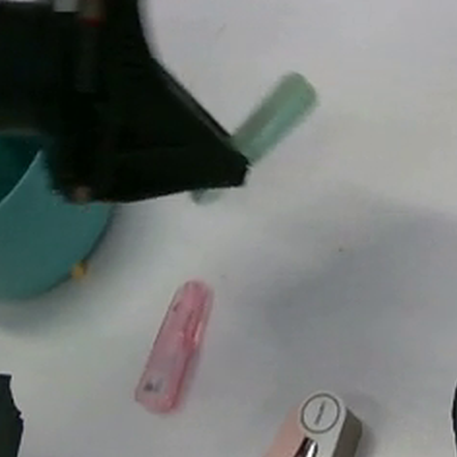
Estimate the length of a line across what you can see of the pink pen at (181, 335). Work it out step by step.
Actual span ≈ 8.5 cm
Endpoints: (151, 411), (202, 283)
Apparent span = √((202 − 151)² + (411 − 283)²) = 138 px
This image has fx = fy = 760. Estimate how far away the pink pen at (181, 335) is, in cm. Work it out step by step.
Depth = focal length × actual span ÷ apparent span = 760 × 8.5 ÷ 138 = 46.8 cm
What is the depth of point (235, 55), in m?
0.574
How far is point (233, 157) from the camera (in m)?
0.373
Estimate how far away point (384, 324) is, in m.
0.417
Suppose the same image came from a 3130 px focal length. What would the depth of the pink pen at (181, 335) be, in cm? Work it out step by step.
Depth = focal length × actual span ÷ apparent span = 3130 × 8.5 ÷ 138 = 192.8 cm
